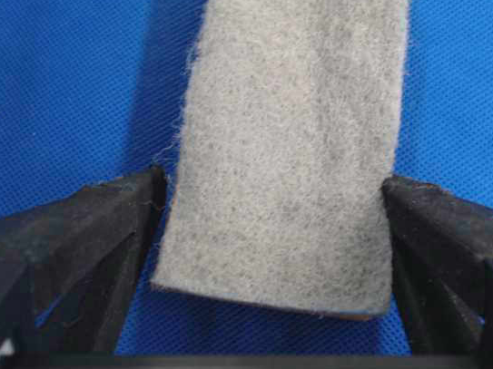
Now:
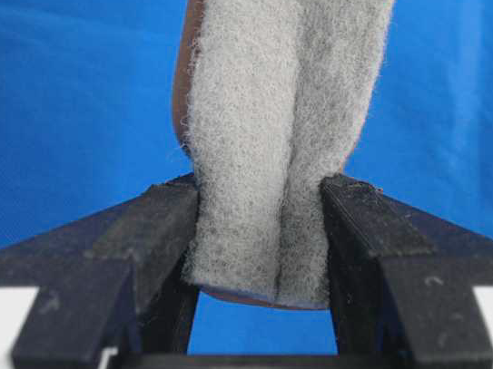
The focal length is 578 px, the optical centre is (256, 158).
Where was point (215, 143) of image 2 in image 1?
moved
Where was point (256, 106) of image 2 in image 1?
moved
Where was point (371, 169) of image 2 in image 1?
out of view
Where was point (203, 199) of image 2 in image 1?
moved
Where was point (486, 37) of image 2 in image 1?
out of view
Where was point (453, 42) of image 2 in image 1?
out of view
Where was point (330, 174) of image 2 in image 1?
moved
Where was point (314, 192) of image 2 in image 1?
moved
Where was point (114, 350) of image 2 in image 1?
on the gripper
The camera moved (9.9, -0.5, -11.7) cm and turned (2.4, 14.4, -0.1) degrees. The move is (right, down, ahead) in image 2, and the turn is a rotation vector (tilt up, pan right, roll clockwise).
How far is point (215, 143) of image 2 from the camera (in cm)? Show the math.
Same point in image 1: it moved, so can't triangulate
Depth by eye ~ 12.7 cm
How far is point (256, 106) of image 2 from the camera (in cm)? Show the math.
Same point in image 1: it moved, so can't triangulate
Depth by eye ~ 13.0 cm
